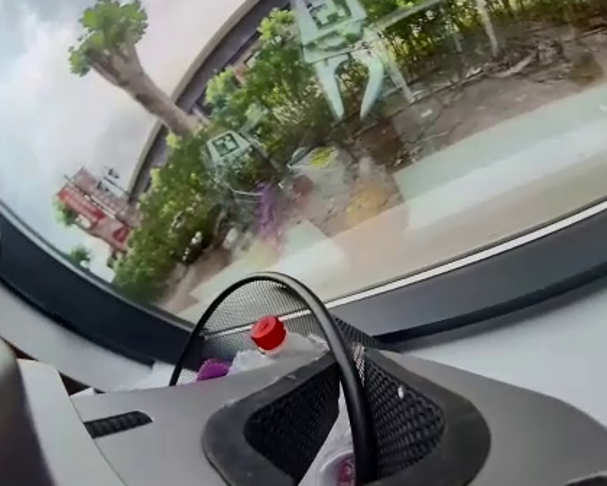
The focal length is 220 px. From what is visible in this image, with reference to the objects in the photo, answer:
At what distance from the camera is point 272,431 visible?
63 mm

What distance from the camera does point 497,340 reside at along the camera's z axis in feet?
0.786

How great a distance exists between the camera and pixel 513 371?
0.199m

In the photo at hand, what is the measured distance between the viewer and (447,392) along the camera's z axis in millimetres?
53

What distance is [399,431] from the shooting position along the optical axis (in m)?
0.065

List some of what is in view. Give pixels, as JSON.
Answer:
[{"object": "red-capped bottle", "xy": [268, 334]}]

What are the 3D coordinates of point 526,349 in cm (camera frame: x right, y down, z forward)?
(32.3, 16.1, 20.0)

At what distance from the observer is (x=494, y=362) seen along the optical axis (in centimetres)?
22.6

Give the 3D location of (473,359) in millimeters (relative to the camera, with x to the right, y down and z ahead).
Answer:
(259, 186, 252)

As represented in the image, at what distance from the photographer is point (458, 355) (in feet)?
0.894

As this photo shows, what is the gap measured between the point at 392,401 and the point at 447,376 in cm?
2.5

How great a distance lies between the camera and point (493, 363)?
22.6 centimetres
